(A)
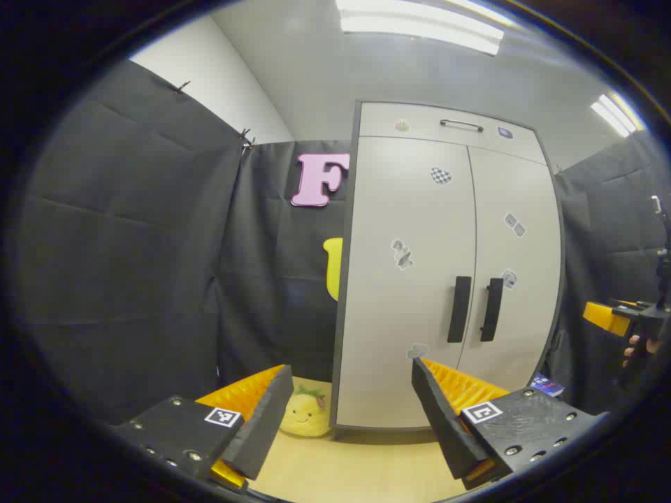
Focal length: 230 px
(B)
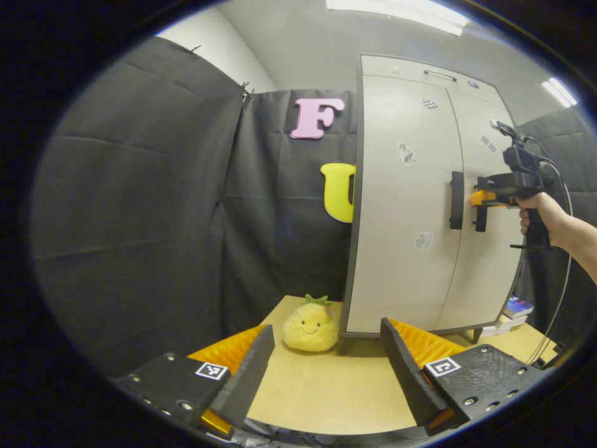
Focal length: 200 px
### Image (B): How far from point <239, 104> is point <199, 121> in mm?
377

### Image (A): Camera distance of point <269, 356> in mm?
960

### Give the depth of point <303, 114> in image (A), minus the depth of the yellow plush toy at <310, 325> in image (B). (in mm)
1774

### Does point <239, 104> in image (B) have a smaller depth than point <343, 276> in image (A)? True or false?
False.

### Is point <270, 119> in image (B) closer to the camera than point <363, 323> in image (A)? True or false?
False.

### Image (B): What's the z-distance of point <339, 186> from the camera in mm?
911

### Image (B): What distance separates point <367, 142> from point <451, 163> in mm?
225

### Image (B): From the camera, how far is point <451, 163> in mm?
364

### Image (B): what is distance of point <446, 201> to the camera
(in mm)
376

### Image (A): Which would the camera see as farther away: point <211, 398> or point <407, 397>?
point <407, 397>

